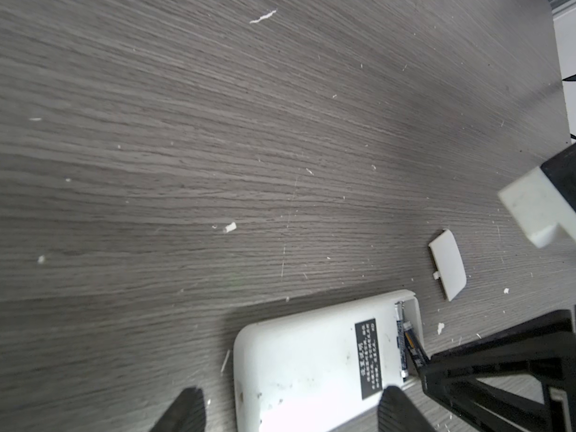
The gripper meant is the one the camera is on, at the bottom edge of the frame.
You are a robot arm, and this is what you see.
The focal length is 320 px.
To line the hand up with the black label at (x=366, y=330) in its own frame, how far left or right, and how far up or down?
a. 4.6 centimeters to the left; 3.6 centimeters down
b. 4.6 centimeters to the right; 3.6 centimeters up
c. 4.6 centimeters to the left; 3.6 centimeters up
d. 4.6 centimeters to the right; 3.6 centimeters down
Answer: d. 4.6 centimeters to the right; 3.6 centimeters down
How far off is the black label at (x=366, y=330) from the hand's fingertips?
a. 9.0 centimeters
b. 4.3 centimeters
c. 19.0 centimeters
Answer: a. 9.0 centimeters
